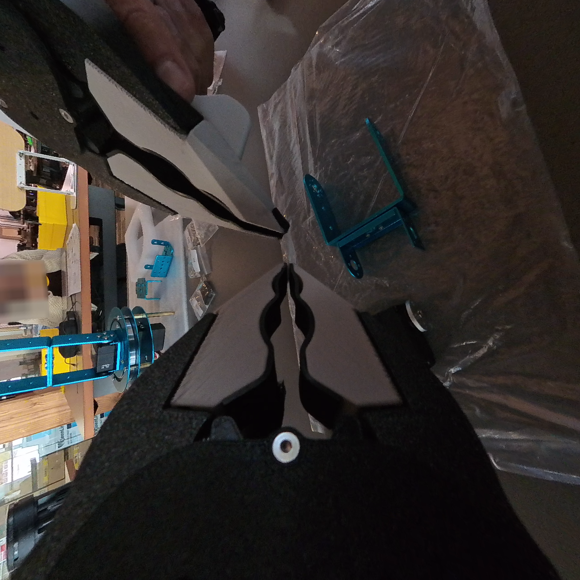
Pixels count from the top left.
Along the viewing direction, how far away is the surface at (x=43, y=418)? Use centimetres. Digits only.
181.2
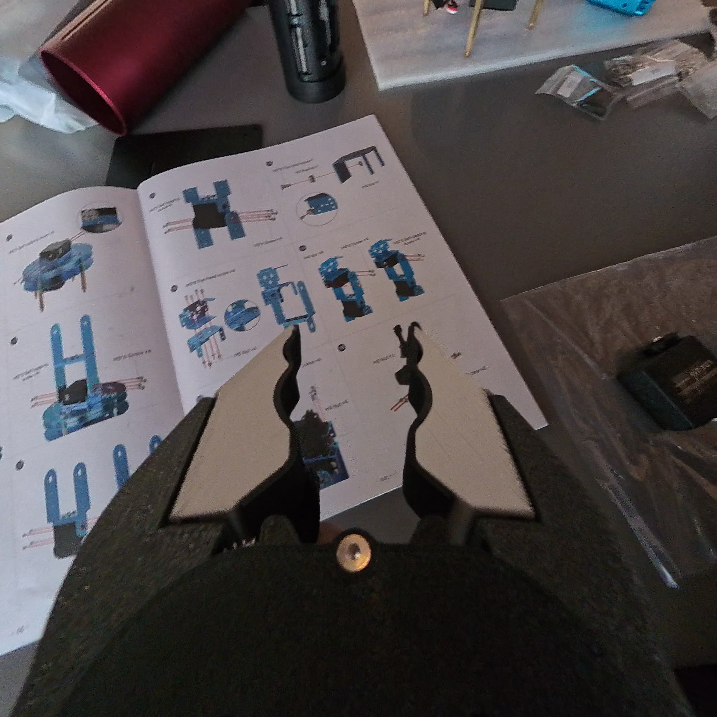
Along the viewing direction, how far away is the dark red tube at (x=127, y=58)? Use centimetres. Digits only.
23.6
